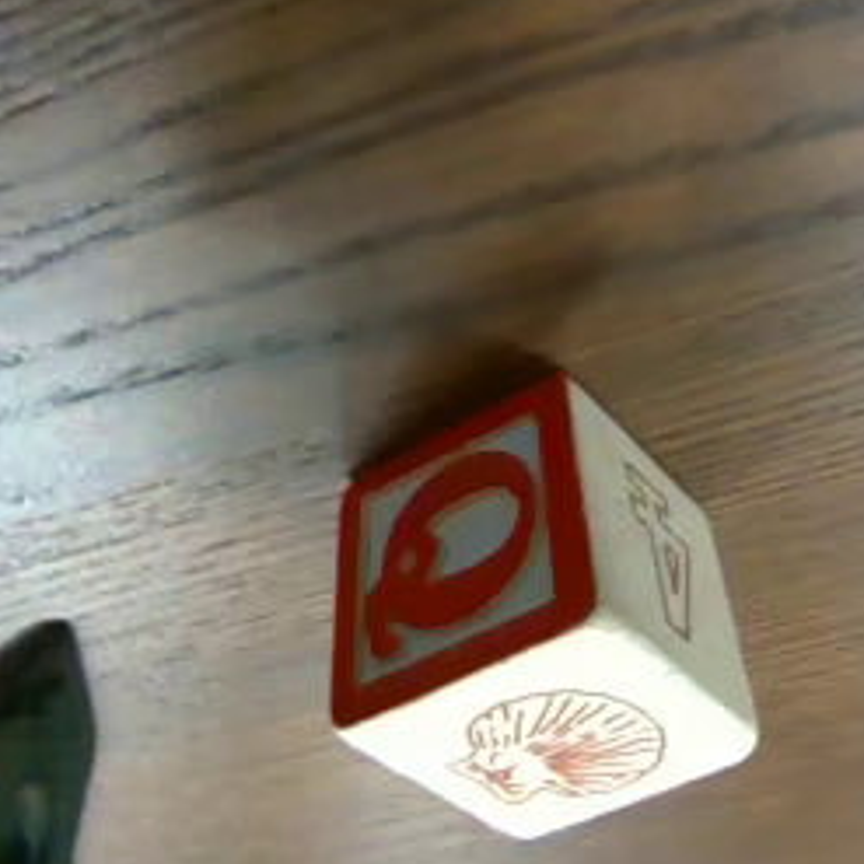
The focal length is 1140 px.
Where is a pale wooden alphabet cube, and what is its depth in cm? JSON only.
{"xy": [536, 676], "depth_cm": 9.6}
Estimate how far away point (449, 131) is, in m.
0.096
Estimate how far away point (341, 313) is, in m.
0.108
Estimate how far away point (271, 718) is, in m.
0.155
